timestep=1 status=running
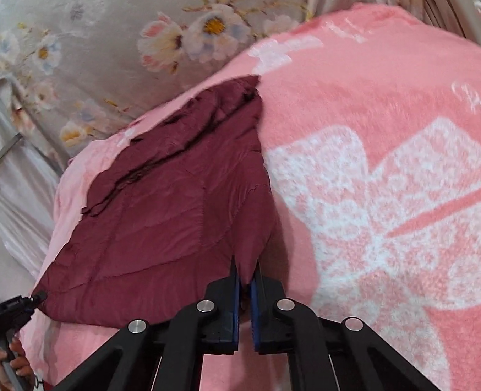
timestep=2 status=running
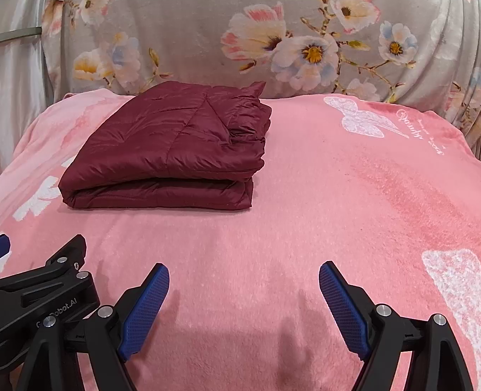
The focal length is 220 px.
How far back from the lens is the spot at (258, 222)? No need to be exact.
208 mm
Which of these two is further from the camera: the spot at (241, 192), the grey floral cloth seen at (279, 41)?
The grey floral cloth seen at (279, 41)
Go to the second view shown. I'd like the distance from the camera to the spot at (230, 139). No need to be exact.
240 mm
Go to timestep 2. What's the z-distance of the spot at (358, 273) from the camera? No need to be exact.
154 mm
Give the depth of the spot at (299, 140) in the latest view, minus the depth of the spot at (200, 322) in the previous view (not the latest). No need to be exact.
304 mm
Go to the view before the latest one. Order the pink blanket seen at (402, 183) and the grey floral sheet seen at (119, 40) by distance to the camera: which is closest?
The pink blanket
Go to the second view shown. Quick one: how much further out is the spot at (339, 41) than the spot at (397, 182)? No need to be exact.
234 mm
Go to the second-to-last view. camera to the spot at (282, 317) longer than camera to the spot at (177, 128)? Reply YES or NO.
NO
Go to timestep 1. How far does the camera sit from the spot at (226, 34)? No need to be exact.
593 mm
